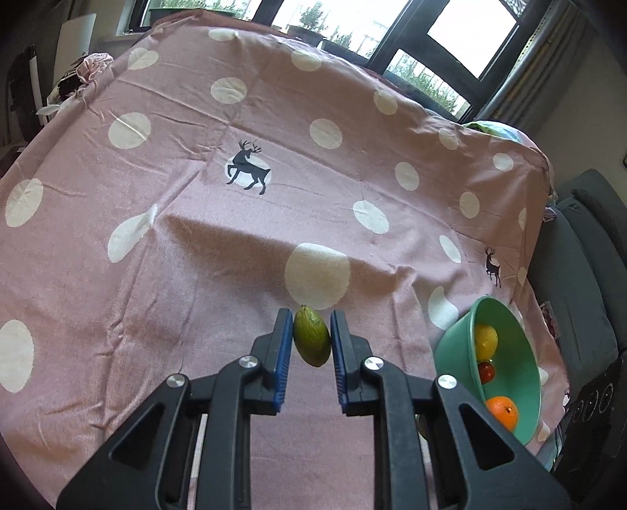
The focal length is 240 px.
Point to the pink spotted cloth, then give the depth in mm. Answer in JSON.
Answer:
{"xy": [196, 235], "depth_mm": 195}

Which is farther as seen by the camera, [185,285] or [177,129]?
[177,129]

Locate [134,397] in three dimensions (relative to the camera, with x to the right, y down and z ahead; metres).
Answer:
(-0.121, 0.095, 0.106)

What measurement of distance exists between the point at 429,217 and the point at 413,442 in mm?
487

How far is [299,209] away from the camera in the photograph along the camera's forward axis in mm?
307

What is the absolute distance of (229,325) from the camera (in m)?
0.184

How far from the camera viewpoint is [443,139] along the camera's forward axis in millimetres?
489

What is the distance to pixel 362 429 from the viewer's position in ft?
0.539

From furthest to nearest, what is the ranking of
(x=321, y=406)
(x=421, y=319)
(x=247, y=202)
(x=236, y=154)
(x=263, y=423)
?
(x=236, y=154) > (x=247, y=202) > (x=421, y=319) > (x=321, y=406) > (x=263, y=423)

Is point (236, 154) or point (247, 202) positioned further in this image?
point (236, 154)

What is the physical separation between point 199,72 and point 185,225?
33.1 cm

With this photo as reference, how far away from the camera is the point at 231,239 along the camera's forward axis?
206 mm

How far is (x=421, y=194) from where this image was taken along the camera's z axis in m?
0.479

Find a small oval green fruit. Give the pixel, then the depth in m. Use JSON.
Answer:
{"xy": [311, 339], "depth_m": 0.113}

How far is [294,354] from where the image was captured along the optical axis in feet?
0.631

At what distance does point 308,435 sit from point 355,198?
336 millimetres

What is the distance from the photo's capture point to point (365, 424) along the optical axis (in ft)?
0.551

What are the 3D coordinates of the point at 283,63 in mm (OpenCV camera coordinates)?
(-62, -385, 362)

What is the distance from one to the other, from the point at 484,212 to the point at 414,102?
1.106ft

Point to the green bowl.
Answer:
(525, 352)
